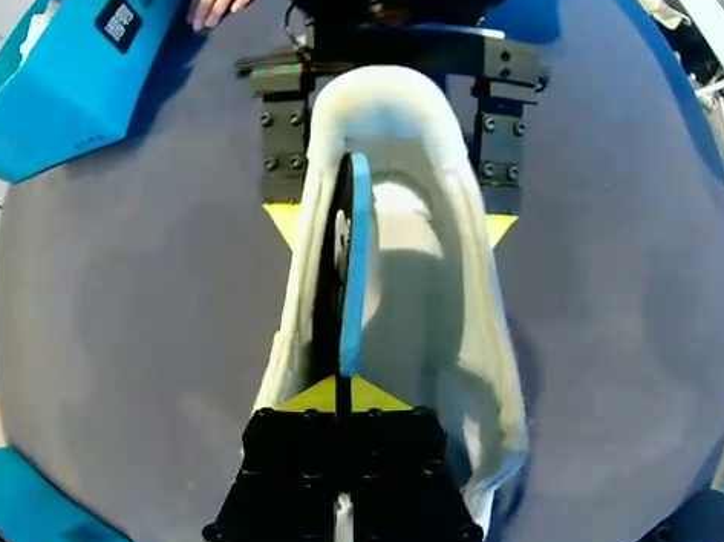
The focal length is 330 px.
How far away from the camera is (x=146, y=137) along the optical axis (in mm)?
225

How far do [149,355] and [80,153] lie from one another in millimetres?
237

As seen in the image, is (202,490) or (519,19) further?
(519,19)

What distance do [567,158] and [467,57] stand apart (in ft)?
0.466

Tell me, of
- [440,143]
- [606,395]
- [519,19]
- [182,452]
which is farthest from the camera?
[519,19]

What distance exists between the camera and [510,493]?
16.6 centimetres

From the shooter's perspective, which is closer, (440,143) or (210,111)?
(440,143)

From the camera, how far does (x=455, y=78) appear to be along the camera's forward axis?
20.5cm

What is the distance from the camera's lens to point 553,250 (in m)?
0.184

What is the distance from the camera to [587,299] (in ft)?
0.584

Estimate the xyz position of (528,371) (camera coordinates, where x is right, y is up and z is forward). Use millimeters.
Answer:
(104, -63, 176)

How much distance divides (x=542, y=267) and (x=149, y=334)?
0.911 feet

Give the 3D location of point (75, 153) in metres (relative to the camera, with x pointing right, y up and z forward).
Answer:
(-0.305, 0.121, 0.227)

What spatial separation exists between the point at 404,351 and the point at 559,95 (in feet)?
0.749

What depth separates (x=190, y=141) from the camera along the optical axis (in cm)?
21.8

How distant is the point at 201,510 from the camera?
7.09 inches

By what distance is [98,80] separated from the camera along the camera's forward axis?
0.173 m
